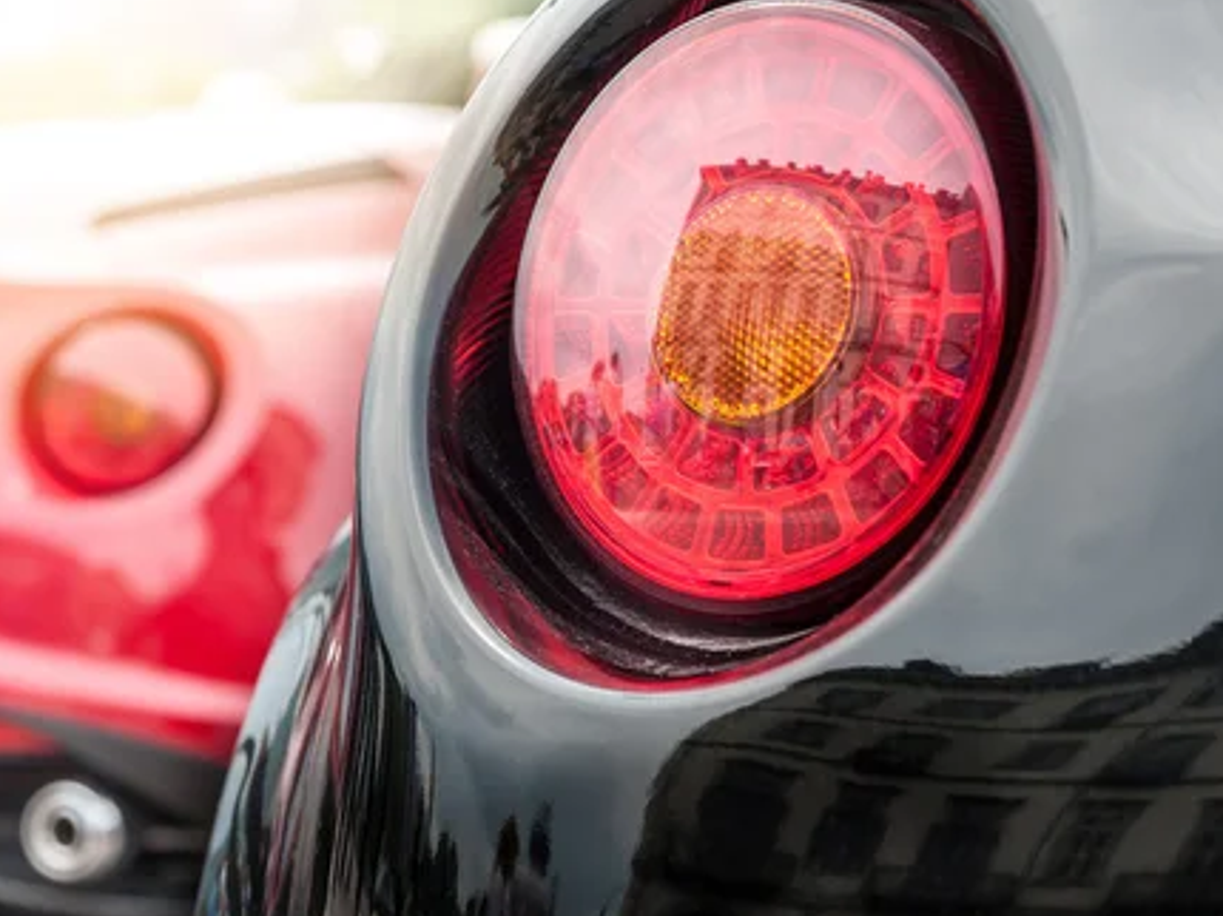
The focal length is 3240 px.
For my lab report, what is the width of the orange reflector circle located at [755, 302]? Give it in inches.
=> About 2.2 inches.
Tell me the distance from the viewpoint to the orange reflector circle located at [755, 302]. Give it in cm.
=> Roughly 74.3 centimeters from the viewpoint.
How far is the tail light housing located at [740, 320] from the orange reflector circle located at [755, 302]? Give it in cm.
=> They're about 0.5 centimeters apart.
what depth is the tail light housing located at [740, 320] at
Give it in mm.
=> Around 744 millimeters.
